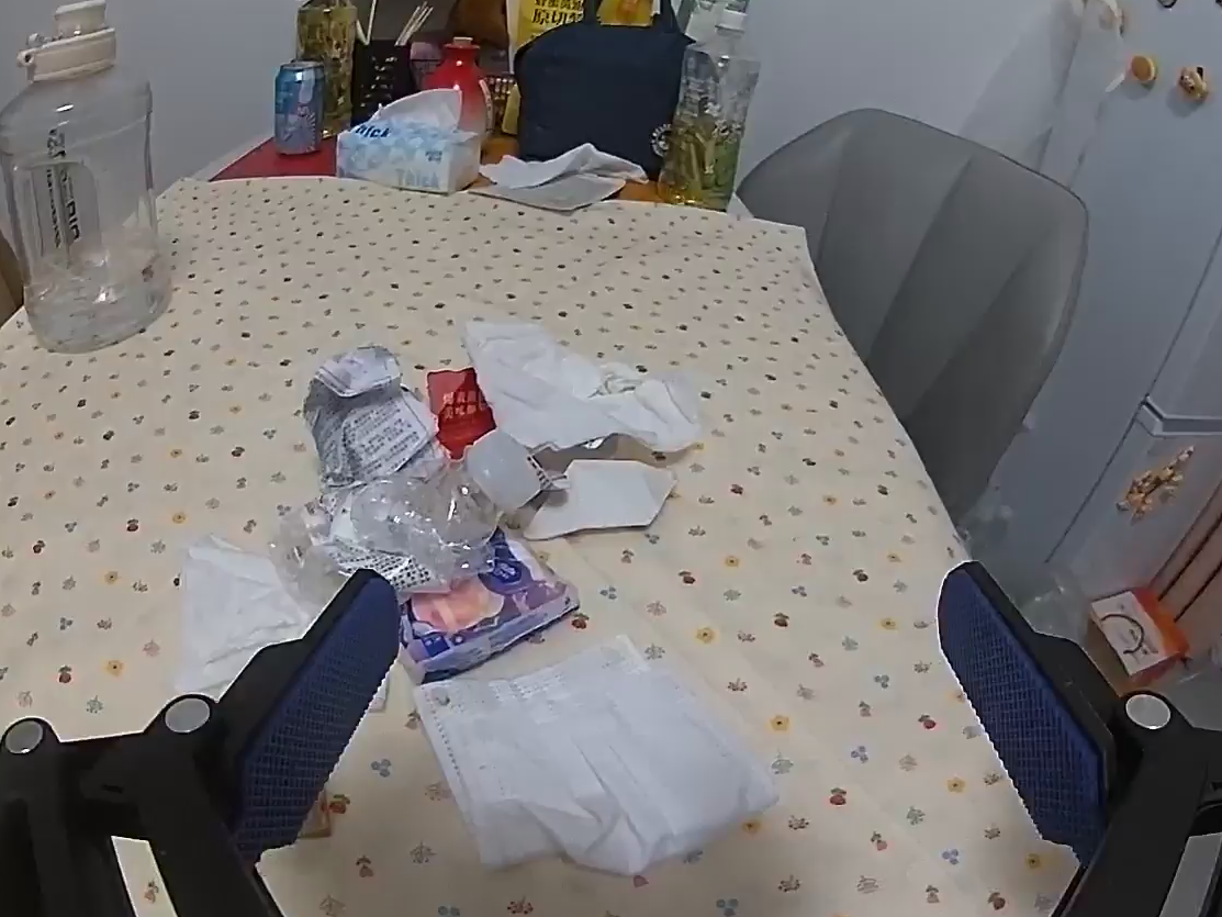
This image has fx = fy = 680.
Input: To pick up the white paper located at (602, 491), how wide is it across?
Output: 3 centimeters
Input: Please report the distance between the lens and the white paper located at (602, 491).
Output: 32 centimeters
